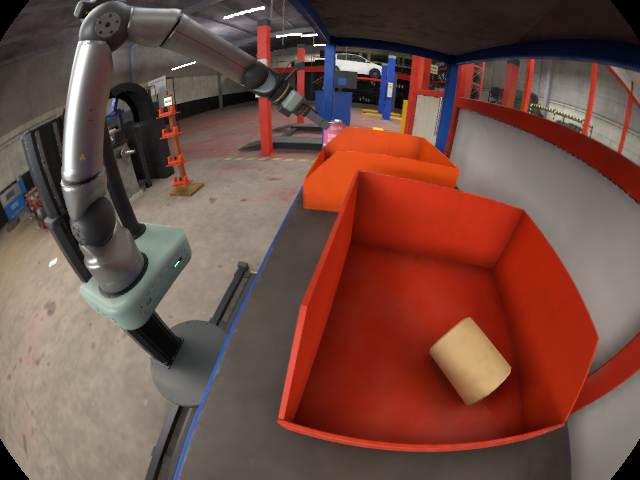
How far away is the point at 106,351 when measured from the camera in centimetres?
84.9

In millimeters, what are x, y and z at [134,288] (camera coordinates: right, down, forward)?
(-417, 109, 383)

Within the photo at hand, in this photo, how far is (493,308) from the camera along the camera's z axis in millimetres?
262

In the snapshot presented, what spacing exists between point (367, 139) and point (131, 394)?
1.605 m

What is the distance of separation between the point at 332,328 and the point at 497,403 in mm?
228

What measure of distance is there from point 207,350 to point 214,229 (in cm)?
130.2

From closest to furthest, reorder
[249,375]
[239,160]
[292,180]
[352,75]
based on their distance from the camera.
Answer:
1. [249,375]
2. [292,180]
3. [239,160]
4. [352,75]

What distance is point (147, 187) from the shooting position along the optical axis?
2.678 meters

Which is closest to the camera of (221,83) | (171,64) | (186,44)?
(186,44)

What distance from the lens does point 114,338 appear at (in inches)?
36.84

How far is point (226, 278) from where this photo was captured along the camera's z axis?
4.719 feet

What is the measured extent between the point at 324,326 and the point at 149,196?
328.6cm

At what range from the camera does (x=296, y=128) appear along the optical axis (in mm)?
4965

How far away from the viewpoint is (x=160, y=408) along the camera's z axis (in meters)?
0.704

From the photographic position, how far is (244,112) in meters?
9.918

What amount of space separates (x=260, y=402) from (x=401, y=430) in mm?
142

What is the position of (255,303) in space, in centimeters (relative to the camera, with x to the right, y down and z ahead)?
(-8.4, 8.3, 28.1)

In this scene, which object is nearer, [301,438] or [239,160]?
[301,438]

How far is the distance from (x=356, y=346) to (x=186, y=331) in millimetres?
946

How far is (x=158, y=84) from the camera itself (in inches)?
186.15

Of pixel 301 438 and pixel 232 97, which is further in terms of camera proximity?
pixel 232 97

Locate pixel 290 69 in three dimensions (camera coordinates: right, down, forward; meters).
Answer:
(-2.320, -13.409, 14.264)

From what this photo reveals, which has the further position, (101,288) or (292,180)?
(292,180)
